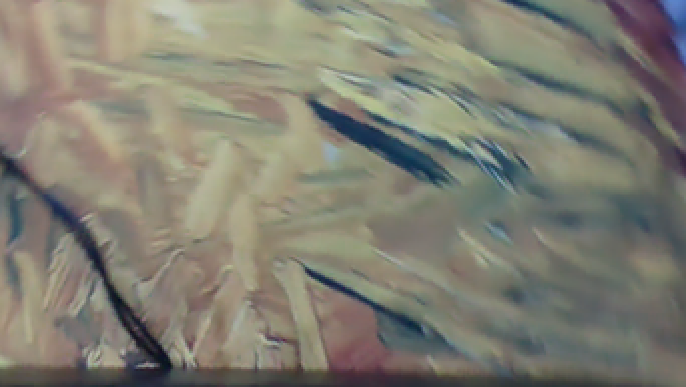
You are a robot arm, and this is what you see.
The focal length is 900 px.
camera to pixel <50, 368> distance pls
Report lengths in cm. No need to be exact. 32
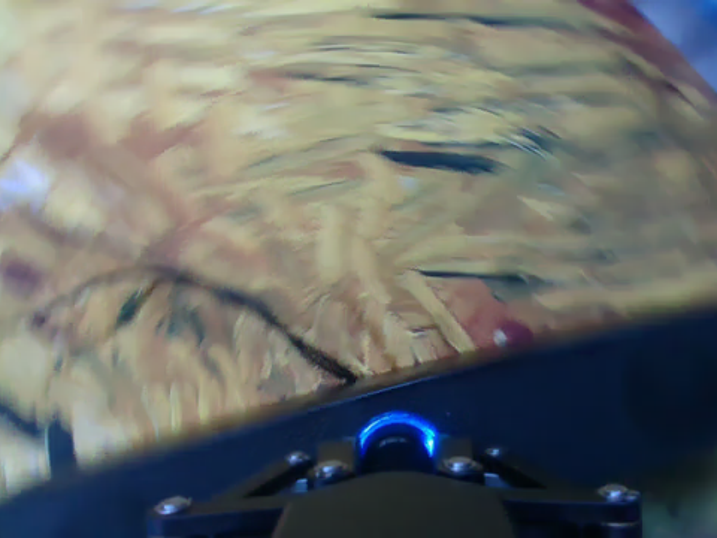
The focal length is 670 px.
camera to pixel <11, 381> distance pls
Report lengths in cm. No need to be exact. 33
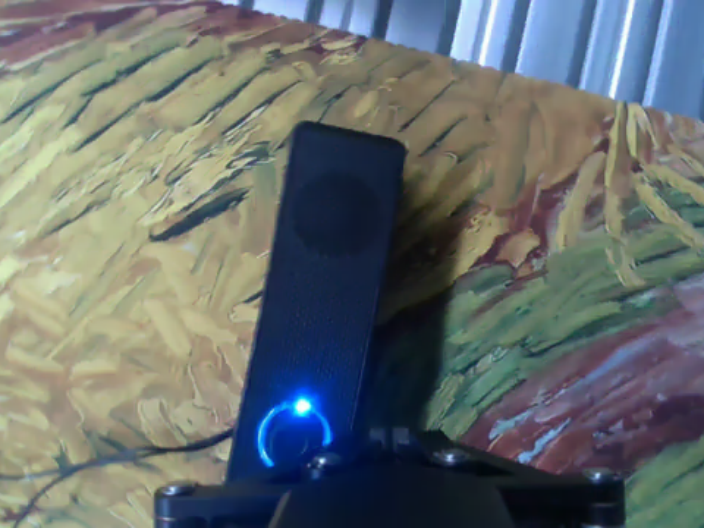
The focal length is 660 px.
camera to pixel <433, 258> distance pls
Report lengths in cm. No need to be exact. 38
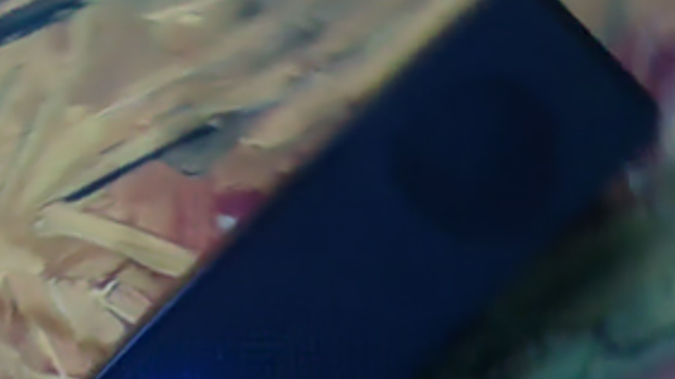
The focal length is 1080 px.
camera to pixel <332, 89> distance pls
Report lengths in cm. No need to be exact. 34
